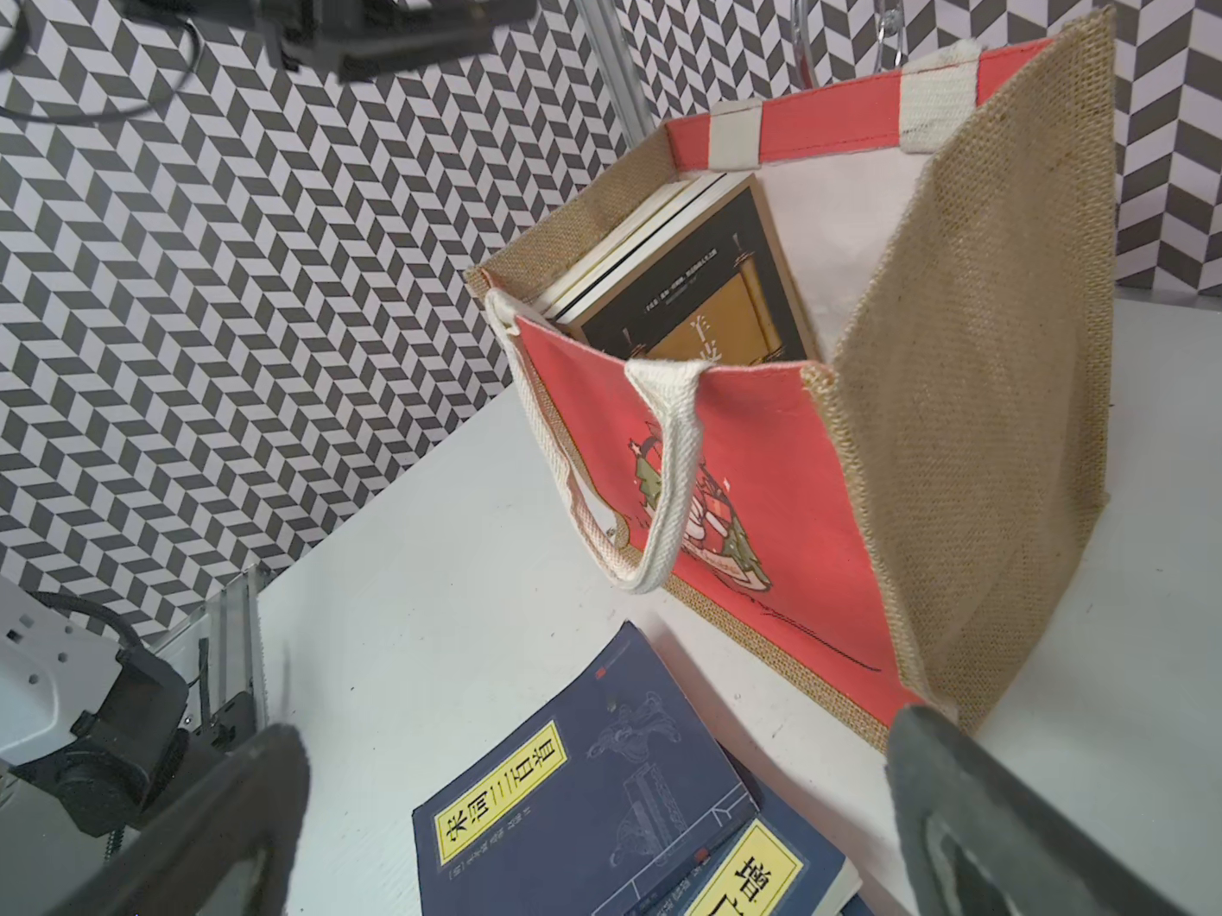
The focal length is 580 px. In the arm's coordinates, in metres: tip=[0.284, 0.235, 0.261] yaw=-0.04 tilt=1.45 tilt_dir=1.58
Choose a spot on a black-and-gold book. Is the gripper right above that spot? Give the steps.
Black-and-gold book: at (700, 284)
Spot straight below the gripper: below the picture
Offset right in the picture ≈ 0.066 m
Offset up in the picture ≈ 0.279 m
Picture right, in the arm's axes = (cos(yaw), sin(yaw)) = (cos(-0.04), sin(-0.04)) = (0.999, -0.040)
Picture up, in the arm's axes = (-sin(yaw), cos(yaw)) = (0.040, 0.999)
Move = offset right × picture right + offset up × picture up = 0.066 × (0.999, -0.040) + 0.279 × (0.040, 0.999) = (0.077, 0.276) m
New position = tip + move = (0.284, 0.235) + (0.077, 0.276) = (0.361, 0.511) m
Distance to move = √(0.077² + 0.276²) = 0.287 m
Lined up (within 0.02 m)? 0.287 ≥ 0.02, so no
